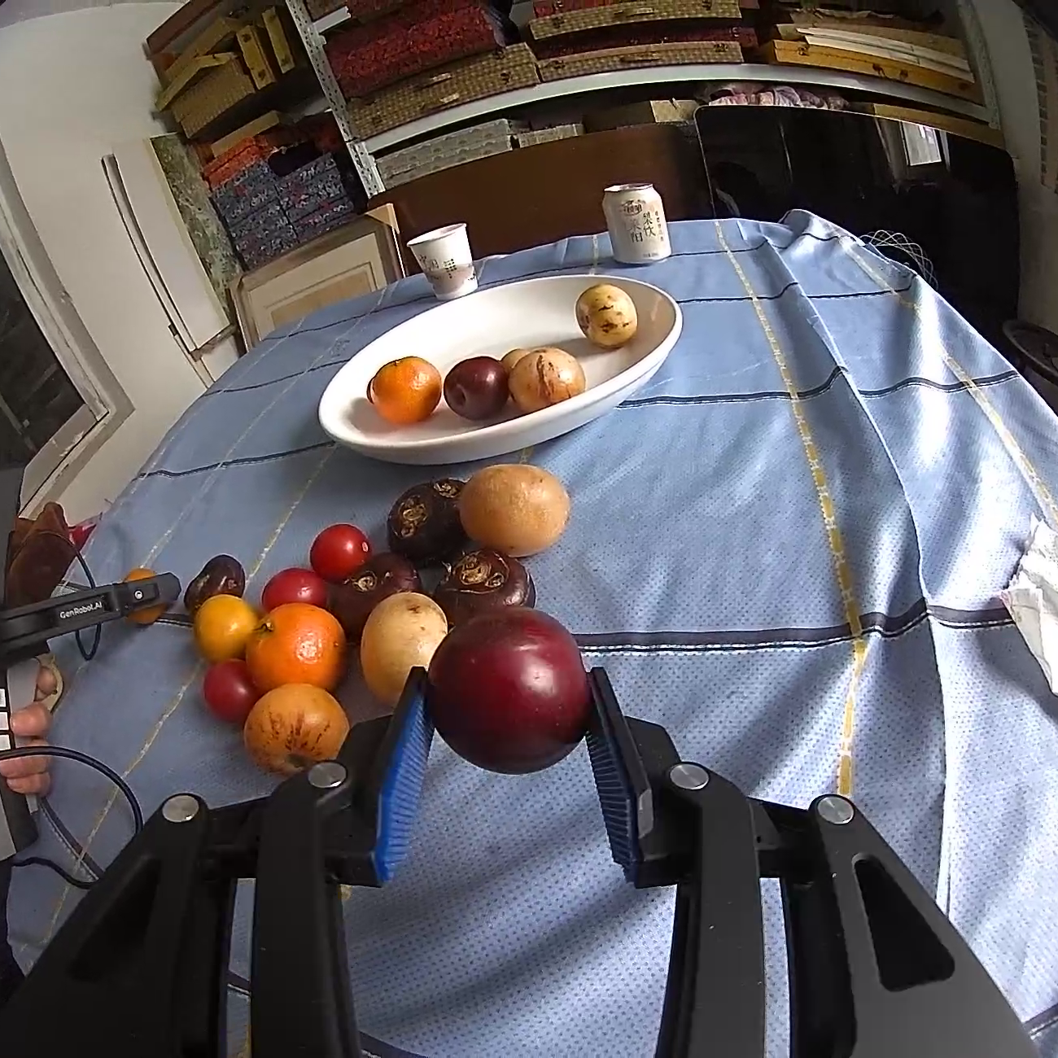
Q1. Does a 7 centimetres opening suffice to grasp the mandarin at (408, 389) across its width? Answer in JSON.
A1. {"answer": true}

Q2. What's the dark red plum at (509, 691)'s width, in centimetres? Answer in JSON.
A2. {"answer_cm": 3.5}

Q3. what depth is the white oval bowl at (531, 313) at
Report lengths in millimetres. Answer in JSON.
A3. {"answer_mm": 396}

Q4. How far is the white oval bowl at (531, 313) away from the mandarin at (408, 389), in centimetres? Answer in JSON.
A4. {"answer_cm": 16.5}

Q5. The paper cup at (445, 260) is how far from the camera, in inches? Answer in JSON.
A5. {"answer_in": 19.9}

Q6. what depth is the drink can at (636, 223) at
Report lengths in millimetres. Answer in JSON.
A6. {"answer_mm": 427}

